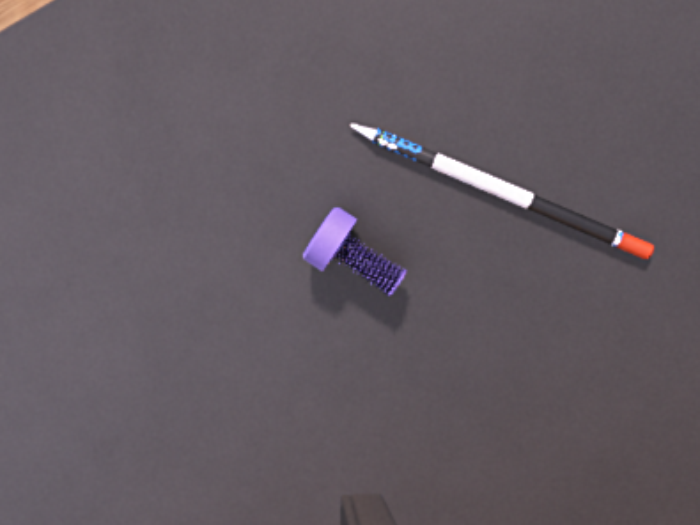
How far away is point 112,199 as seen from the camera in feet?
1.29

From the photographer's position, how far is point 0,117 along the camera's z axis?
0.39 metres

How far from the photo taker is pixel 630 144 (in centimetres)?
35.3

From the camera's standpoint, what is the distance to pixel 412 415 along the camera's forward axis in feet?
1.31

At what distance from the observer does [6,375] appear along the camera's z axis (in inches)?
16.97

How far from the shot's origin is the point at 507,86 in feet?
1.16
